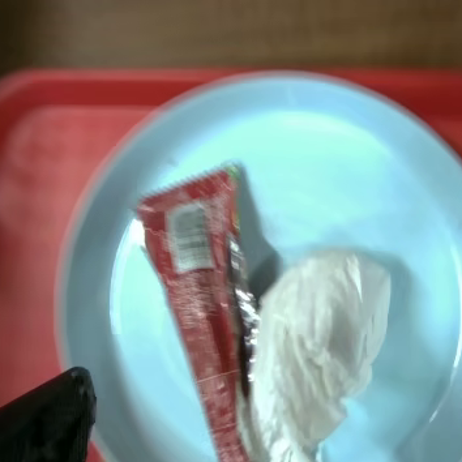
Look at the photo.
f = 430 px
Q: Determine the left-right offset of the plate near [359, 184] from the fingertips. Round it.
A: Around 3 centimeters to the right.
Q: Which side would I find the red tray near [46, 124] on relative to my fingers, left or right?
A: Hmm, left.
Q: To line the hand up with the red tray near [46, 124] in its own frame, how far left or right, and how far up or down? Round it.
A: It's 13 centimeters to the left and 3 centimeters up in the gripper's frame.
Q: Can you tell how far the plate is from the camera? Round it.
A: 18 centimeters, roughly.
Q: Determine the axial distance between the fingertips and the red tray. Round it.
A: 16 centimeters more.
